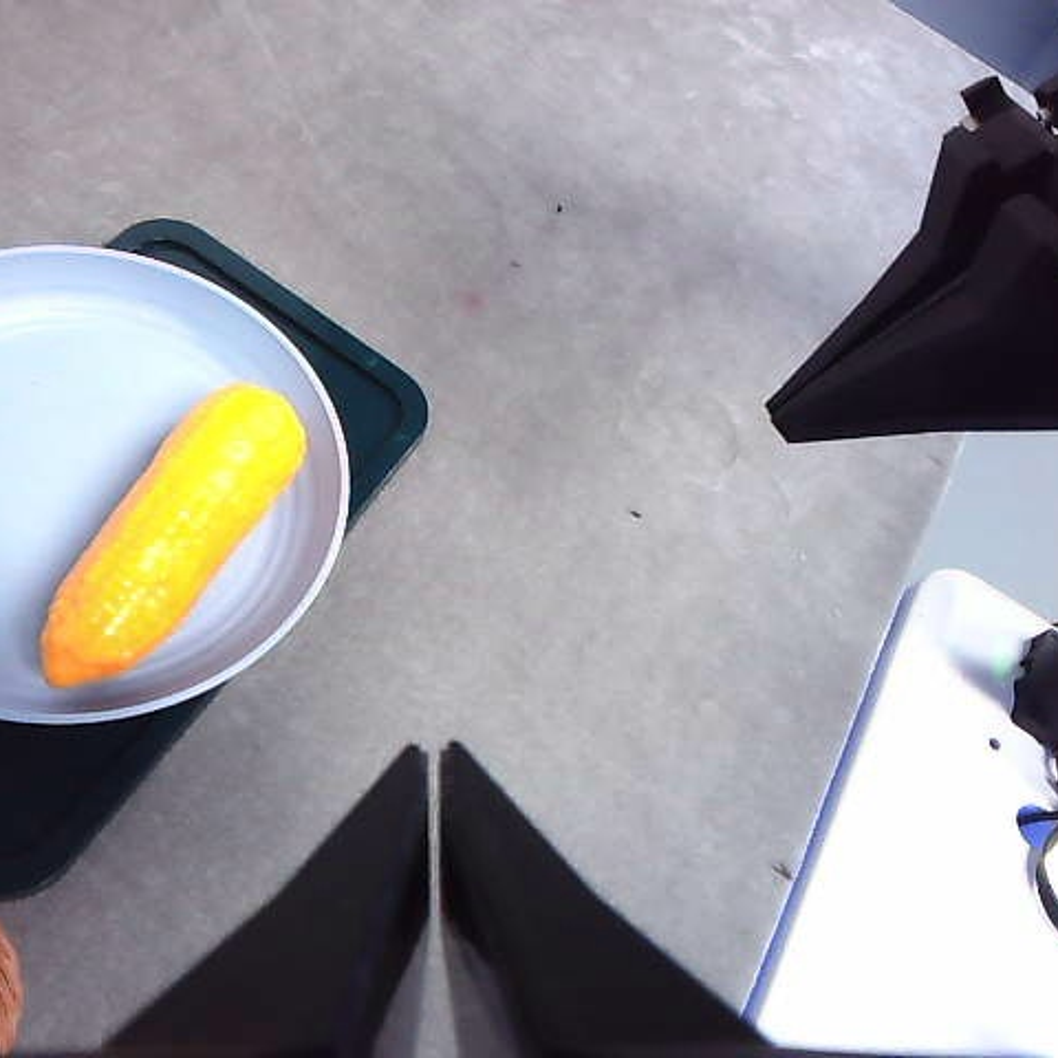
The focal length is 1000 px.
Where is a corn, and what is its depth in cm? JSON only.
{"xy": [225, 463], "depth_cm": 37.7}
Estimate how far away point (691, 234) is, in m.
0.576
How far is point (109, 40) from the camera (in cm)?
53.1
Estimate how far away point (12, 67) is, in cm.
50.4
